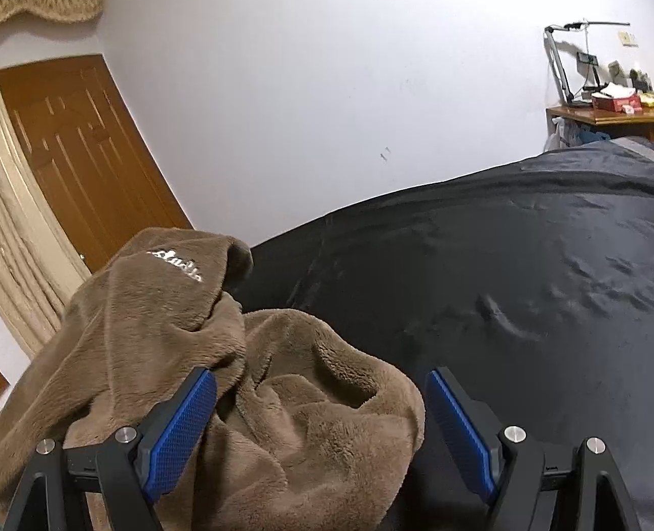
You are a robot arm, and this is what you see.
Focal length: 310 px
### How far into the scene is point (401,180), counting from the camera? (Unit: inches)
59.2 inches.

### For this photo, is point (323,277) or point (189,106) closer to the camera?
Point (323,277).

### Find the distance between the bed at pixel (543,308) and the camera. (Unit: inches)
7.1 inches.

### Point (225,41) or point (224,148): which one is farther away from the camera?
Point (224,148).

### Point (443,213) vs point (416,481): how much deeper into the scene is the first? (Unit: inches)
9.4 inches.

### How far from the bed at pixel (543,308) is point (323,277)? (Unit: inches)
8.8 inches.

### Compute the norm of the vector from point (224,148) to point (416,481). (Unit: inches)
69.6 inches.

